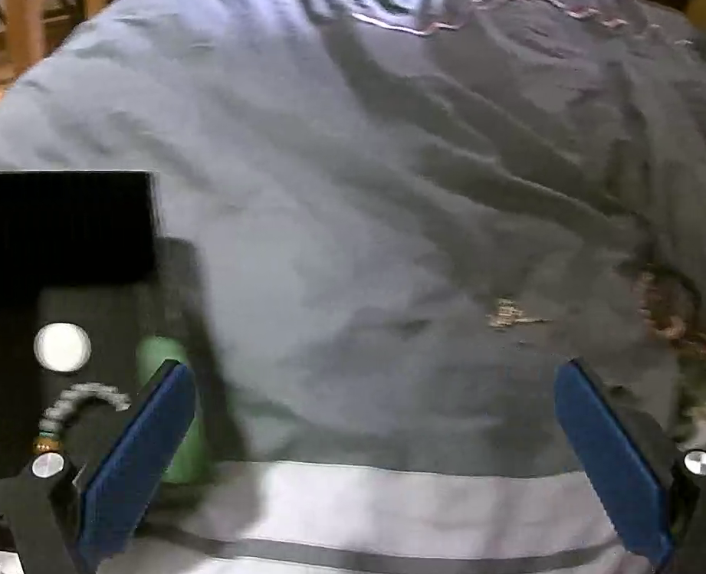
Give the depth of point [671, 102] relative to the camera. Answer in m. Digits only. 0.410
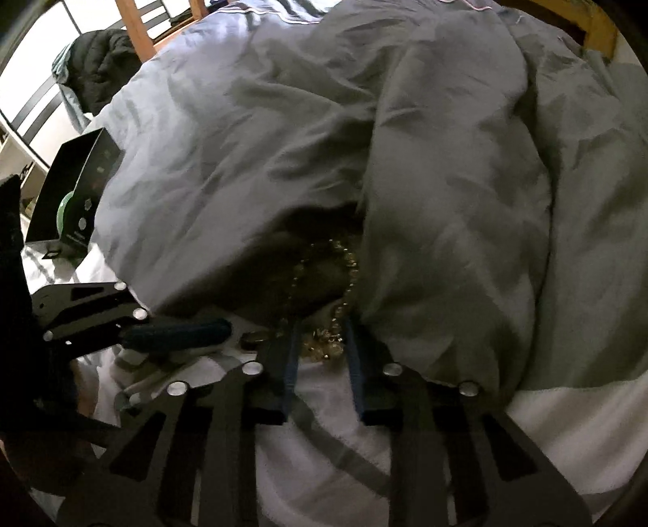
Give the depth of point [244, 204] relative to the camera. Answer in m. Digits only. 0.134
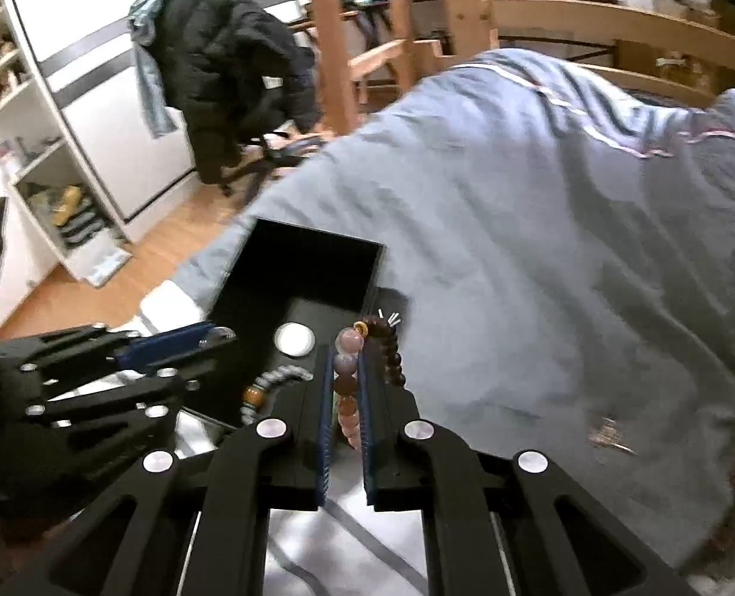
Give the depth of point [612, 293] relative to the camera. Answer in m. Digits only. 0.271
